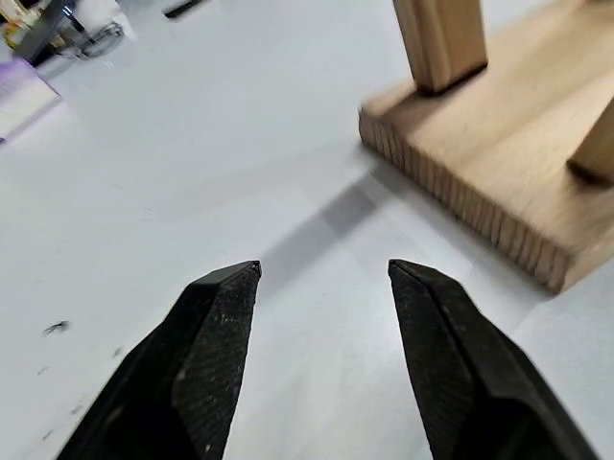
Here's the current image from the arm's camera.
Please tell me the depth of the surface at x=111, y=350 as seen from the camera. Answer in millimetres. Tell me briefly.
Measured from the camera, the surface at x=111, y=350 is 158 mm away.
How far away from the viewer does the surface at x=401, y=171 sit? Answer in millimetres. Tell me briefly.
From the viewpoint of this photo, the surface at x=401, y=171 is 177 mm away.
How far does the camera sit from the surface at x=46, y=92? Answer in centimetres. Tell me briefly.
The surface at x=46, y=92 lies at roughly 39.3 cm from the camera.
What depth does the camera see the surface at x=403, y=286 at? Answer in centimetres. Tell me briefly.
From where the picture was taken, the surface at x=403, y=286 is about 8.6 cm away.
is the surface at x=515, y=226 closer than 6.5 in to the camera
Yes.
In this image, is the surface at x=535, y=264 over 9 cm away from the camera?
Yes.
